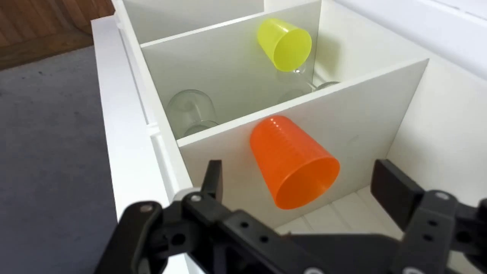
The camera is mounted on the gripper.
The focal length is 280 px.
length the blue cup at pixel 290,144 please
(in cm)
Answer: Not in this picture
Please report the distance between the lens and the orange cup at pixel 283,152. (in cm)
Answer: 28.1
